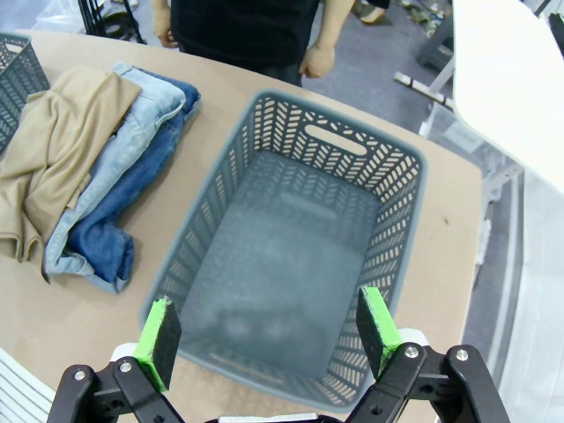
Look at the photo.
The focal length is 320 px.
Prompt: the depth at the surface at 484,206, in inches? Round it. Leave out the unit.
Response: 59

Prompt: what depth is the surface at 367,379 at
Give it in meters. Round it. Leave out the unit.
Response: 0.27

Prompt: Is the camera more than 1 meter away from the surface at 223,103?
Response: nope

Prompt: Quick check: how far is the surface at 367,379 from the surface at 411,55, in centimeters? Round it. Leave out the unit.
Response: 215

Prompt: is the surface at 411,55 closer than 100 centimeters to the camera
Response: nope

